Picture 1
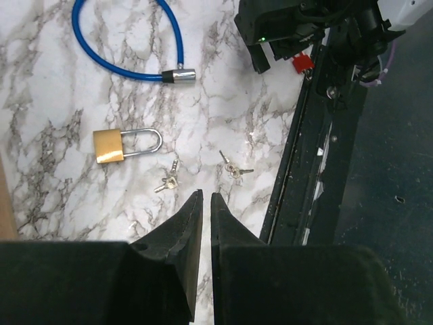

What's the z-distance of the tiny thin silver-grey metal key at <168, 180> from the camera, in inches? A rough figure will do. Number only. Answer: 19
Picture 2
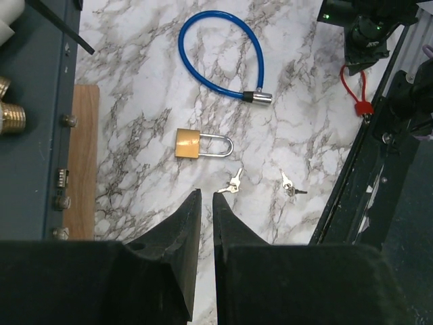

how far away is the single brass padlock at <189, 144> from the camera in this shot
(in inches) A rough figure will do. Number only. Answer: 20
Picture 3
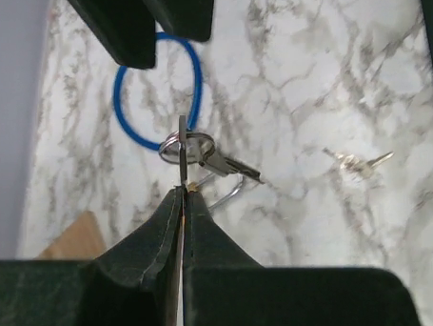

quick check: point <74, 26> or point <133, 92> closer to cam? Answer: point <133, 92>
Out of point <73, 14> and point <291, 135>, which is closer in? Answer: point <291, 135>
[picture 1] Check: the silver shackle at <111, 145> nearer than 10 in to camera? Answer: no
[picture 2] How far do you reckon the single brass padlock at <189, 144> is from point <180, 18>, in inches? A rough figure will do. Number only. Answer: 12
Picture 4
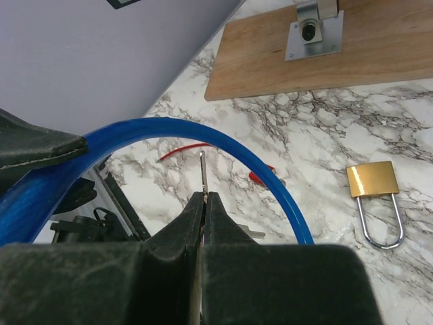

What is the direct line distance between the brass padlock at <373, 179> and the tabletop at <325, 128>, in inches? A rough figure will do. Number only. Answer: 5
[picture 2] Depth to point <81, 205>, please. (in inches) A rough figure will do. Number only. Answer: 18
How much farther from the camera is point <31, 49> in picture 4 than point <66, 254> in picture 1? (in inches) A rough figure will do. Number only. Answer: 19
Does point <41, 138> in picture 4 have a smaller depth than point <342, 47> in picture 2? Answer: yes
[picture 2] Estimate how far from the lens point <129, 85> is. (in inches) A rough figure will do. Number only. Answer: 21
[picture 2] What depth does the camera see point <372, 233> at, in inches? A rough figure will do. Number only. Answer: 22
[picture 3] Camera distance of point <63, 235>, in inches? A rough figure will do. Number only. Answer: 25
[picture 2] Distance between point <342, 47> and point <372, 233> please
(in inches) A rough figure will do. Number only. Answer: 17
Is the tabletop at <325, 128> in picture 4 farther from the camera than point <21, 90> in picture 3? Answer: no
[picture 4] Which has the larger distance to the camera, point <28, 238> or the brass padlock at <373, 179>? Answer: brass padlock at <373, 179>
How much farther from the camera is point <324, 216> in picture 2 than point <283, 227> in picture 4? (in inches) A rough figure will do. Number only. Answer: 6
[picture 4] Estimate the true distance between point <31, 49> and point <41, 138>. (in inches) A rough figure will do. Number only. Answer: 22
